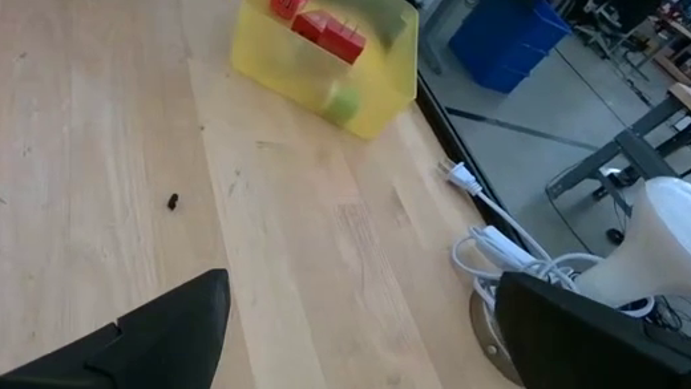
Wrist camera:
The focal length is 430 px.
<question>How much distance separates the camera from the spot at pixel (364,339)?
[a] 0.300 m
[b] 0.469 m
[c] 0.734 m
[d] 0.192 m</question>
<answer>a</answer>
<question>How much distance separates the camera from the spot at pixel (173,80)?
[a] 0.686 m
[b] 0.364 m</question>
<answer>b</answer>
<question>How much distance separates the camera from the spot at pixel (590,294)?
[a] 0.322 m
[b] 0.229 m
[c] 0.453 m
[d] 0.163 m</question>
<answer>a</answer>
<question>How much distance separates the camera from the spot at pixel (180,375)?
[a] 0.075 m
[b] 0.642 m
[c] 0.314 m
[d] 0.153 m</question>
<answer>a</answer>
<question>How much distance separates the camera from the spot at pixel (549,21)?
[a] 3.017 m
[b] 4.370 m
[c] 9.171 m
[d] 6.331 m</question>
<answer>a</answer>
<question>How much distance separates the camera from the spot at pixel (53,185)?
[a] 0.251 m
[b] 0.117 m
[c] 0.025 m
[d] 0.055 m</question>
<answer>a</answer>
